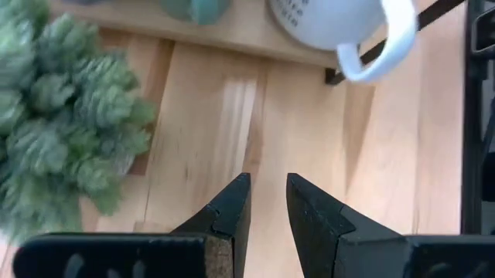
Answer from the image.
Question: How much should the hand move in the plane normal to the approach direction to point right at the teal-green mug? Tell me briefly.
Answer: Correction is 37 mm left and 76 mm up.

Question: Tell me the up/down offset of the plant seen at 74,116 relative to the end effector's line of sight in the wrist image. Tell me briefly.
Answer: A correction of 22 mm up.

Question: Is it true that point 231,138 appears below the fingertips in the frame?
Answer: No.

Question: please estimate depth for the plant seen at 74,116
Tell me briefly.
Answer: Close to 135 mm.

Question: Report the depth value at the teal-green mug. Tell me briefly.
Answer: 143 mm, roughly.

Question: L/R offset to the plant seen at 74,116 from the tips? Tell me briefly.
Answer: That's 106 mm left.

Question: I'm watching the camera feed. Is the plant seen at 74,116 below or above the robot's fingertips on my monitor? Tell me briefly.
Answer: In the shot, the plant seen at 74,116 is above the robot's fingertips.

